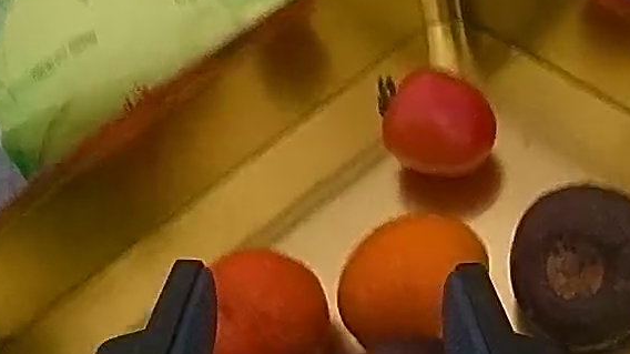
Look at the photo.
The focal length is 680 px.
Input: For the red fruit at 439,127 to end up at the dark round fruit at 589,265, does it shift right or left?
Output: right
Input: To reach the red fruit at 439,127 in this image, which way should the dark round fruit at 589,265 go vertically?
Output: up
Input: Does the red fruit at 439,127 measure more than 0.06 m in width? Yes or no?
Output: no
